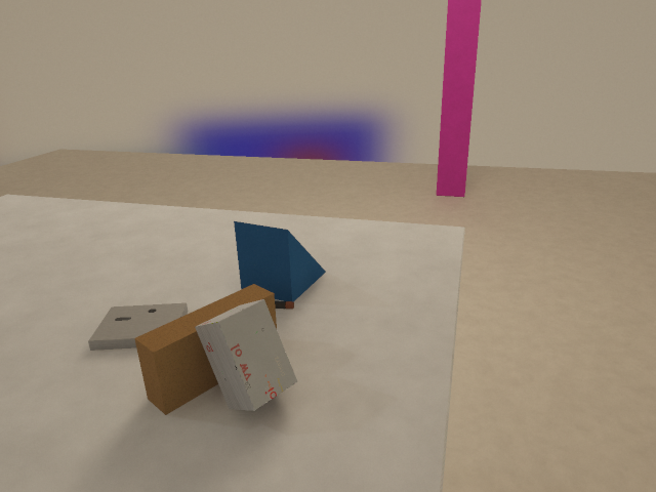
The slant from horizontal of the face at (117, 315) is 3°.
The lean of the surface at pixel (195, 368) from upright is 0°.
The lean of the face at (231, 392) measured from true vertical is 0°.
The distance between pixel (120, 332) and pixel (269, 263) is 7 inches.
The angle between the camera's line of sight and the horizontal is 23°.
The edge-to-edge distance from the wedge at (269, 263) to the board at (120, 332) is 3 inches.
